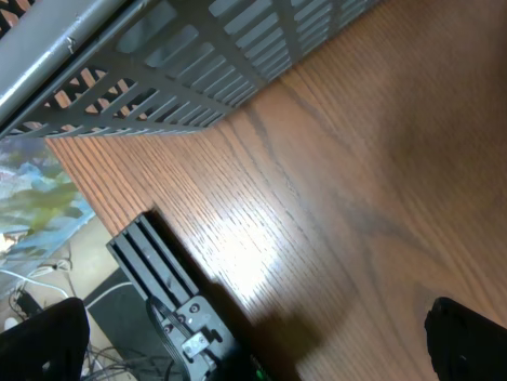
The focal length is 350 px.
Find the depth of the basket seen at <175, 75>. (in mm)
175 millimetres
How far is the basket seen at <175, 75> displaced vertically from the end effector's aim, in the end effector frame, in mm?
Up 49 millimetres
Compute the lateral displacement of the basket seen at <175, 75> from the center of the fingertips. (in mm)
Left 38 millimetres
